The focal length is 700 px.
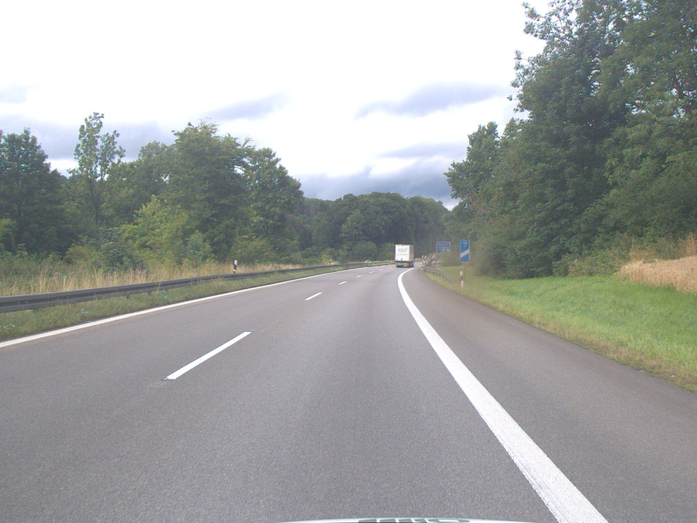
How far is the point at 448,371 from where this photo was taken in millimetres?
9802

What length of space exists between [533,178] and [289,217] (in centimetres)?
3665

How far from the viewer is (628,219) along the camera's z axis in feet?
102

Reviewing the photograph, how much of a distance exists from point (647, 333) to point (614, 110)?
85.6ft

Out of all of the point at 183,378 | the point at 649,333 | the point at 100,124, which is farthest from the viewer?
the point at 100,124

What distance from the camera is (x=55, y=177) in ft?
233

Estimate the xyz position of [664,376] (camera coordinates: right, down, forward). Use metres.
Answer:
(4.32, 1.50, 9.47)

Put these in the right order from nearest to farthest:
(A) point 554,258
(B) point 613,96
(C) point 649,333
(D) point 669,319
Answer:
(C) point 649,333 < (D) point 669,319 < (B) point 613,96 < (A) point 554,258

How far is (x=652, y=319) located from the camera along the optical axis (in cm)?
1465

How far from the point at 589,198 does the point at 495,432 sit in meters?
32.4

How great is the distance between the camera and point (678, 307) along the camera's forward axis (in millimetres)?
16024

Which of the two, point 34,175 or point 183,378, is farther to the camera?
point 34,175

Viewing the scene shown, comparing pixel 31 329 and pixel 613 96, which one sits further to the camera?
pixel 613 96

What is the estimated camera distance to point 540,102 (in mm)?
37121

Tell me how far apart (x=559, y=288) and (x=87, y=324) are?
51.1 feet

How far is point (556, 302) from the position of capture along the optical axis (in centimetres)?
1986

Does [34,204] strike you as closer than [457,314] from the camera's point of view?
No

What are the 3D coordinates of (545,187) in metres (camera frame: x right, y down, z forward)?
(10.70, -3.84, 37.85)

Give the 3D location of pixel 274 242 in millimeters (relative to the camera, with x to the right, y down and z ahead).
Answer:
(-7489, -1779, 71796)

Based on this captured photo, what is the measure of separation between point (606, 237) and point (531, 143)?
257 inches

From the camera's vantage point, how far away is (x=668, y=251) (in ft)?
89.8

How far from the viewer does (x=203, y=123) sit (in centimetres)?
4890

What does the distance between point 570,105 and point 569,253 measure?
7369mm
